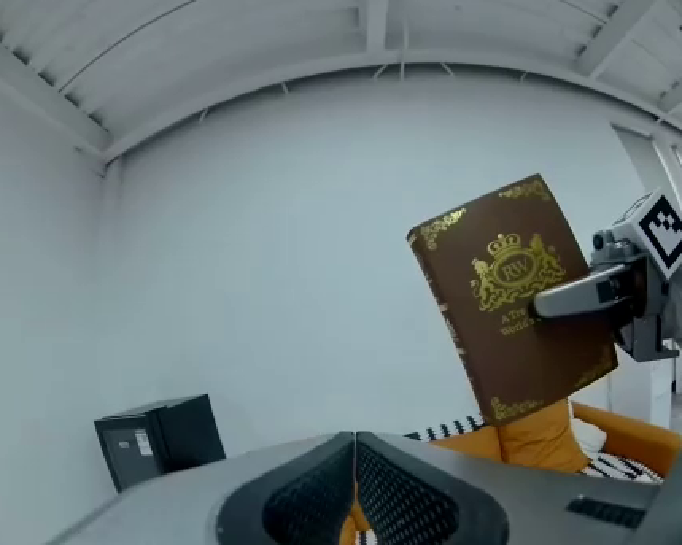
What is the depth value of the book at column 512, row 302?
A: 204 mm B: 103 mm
A
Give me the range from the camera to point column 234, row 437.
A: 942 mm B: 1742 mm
A
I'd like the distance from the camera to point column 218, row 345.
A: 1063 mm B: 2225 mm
A
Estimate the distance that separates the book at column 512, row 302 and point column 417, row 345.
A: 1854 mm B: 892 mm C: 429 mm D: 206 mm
B
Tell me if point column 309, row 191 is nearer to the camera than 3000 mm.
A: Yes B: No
A
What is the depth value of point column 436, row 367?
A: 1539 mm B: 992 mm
B
